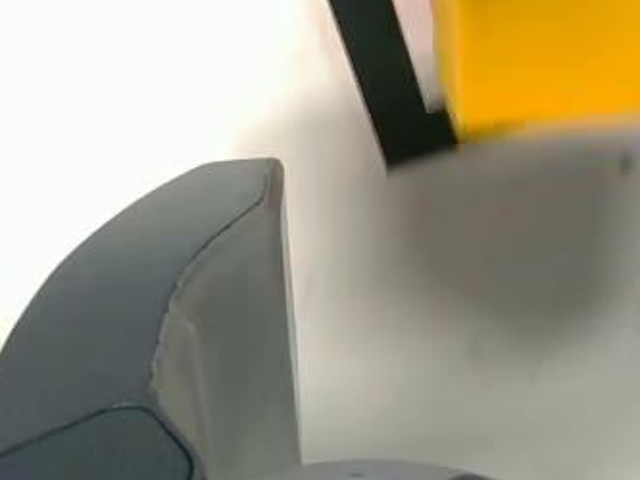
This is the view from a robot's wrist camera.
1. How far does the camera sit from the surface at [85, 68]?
23.5 centimetres
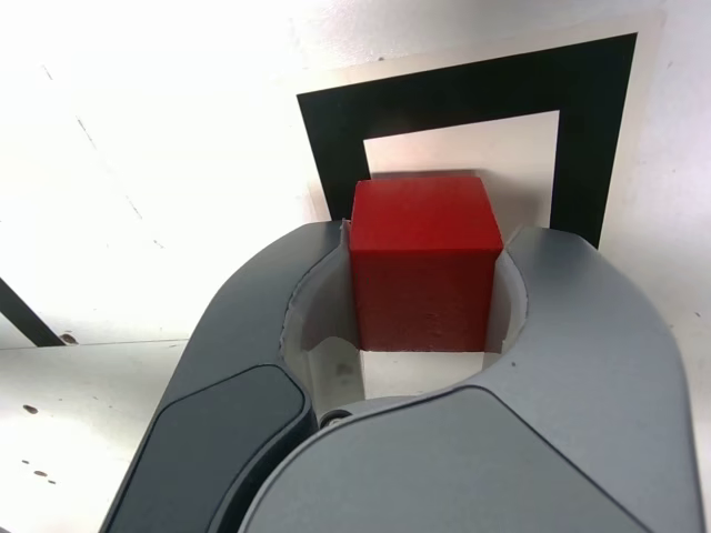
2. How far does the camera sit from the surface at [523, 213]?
15.7 centimetres
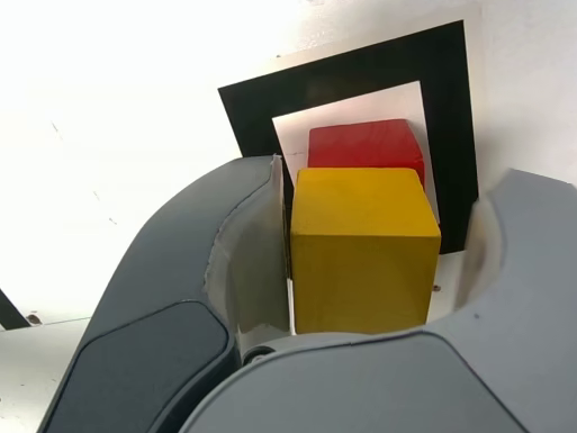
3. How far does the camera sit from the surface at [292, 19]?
16.4 centimetres
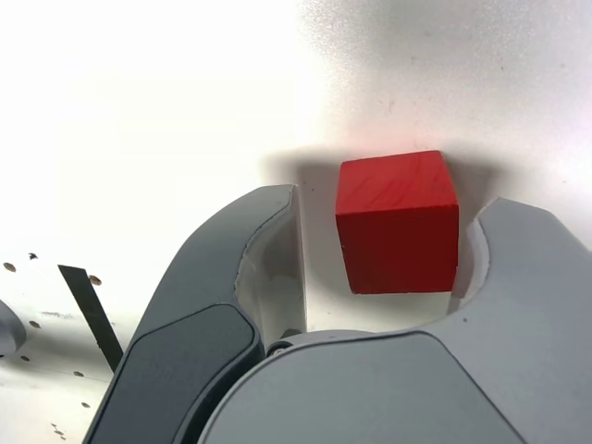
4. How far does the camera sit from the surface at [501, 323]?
6.1 centimetres
